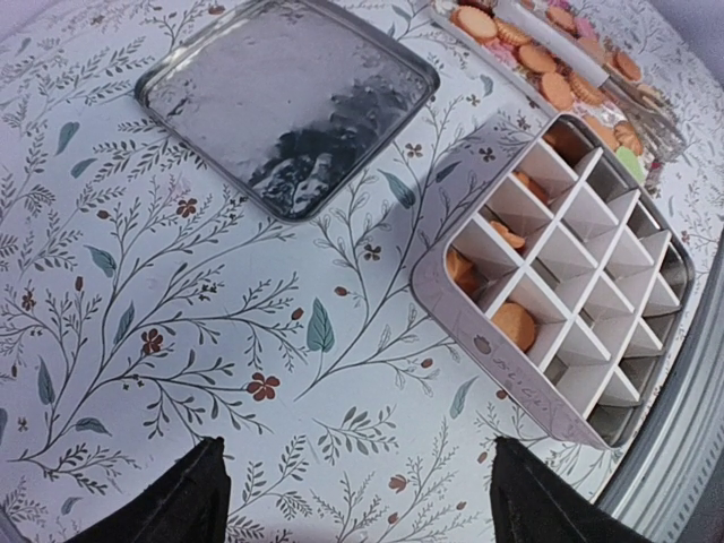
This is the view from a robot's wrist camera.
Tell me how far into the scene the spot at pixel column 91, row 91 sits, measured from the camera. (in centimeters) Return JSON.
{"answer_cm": 24.6}
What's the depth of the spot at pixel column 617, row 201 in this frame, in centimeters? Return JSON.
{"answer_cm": 26.1}
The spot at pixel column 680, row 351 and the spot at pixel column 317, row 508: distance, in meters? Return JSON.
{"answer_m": 0.371}
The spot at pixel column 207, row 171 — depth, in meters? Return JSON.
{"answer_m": 0.246}
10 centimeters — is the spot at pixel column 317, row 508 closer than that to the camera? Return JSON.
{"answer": false}
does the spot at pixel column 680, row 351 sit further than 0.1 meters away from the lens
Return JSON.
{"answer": true}
